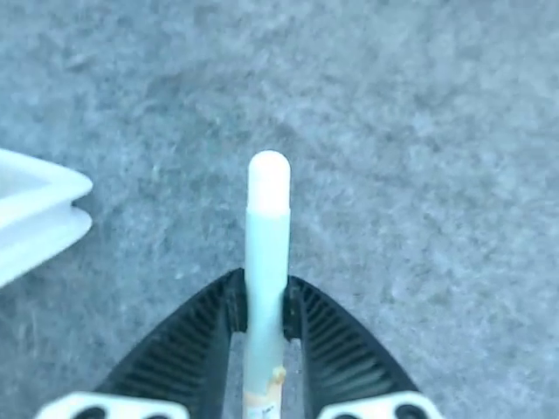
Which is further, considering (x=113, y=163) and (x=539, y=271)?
(x=113, y=163)

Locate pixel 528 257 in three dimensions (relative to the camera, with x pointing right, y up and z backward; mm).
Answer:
(82, -16, -135)

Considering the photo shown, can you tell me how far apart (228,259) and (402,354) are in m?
0.07

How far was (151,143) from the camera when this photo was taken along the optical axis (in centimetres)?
15.4

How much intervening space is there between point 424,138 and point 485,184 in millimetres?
26

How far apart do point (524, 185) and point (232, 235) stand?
0.10m

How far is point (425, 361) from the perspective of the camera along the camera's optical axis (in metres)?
0.14

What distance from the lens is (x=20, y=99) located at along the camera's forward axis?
6.41 inches

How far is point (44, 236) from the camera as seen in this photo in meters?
0.15

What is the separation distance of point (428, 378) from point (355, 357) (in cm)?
6.2

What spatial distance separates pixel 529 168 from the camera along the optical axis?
137 mm

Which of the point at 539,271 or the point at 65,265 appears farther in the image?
the point at 65,265

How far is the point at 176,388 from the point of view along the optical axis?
0.267 feet

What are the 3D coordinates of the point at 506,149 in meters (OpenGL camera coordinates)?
(0.075, 0.021, -0.138)

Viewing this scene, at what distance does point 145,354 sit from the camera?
0.09 m

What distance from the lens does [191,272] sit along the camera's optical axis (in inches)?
5.88

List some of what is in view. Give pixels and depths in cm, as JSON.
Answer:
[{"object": "slim white pen", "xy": [268, 219], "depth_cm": 10.5}]
